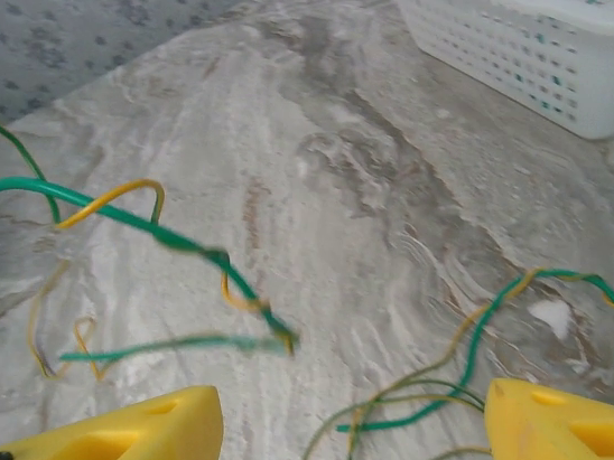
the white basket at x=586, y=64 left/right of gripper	Right
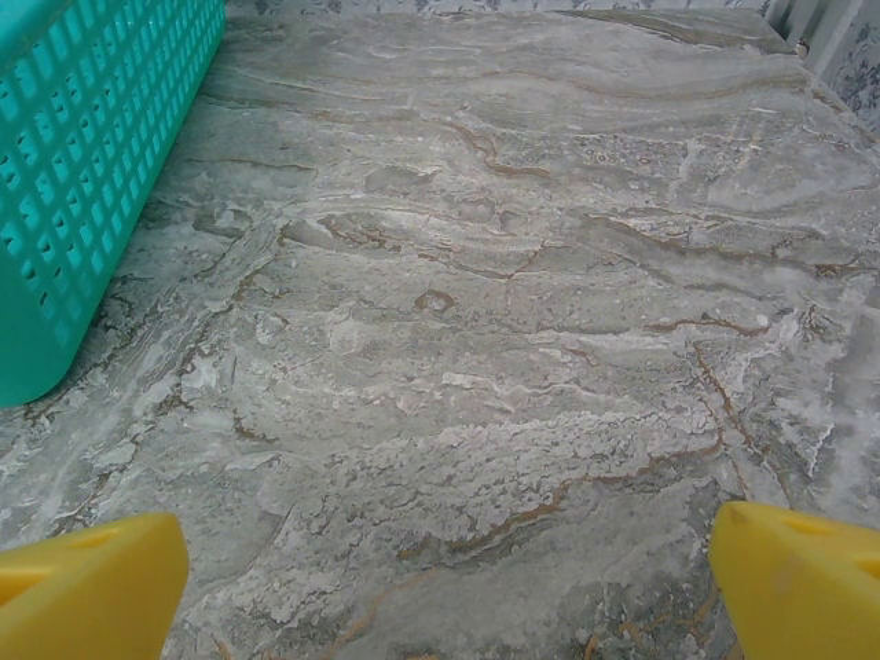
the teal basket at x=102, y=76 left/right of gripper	Left
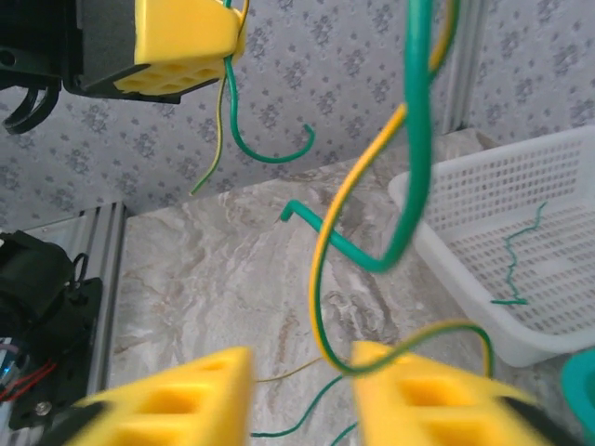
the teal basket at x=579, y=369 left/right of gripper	Right
